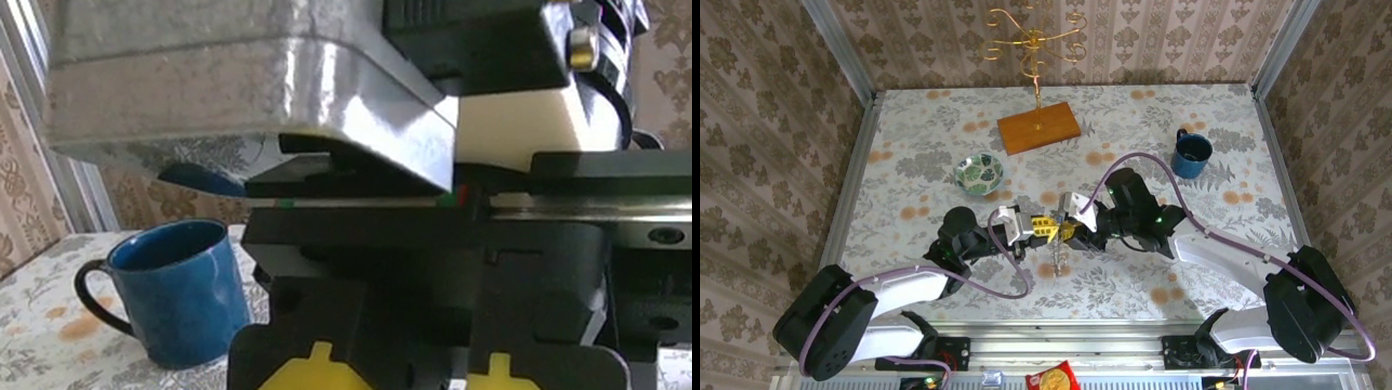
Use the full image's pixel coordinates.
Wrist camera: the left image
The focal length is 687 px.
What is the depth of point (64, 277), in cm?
70.2
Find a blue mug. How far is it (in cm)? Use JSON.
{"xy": [176, 290], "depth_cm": 46.5}
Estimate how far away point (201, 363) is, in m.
0.502
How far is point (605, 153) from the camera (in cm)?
12.1
